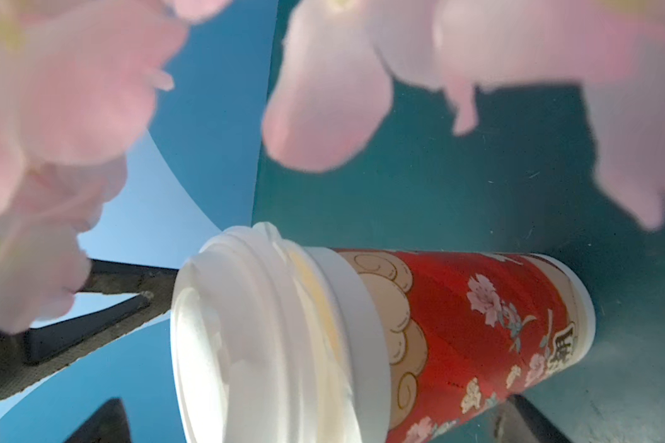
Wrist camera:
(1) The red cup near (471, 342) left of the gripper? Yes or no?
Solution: no
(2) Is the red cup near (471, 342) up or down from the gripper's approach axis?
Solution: down
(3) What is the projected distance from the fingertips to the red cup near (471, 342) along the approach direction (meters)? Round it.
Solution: 0.06 meters
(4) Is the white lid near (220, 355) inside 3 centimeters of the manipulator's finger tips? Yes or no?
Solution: no
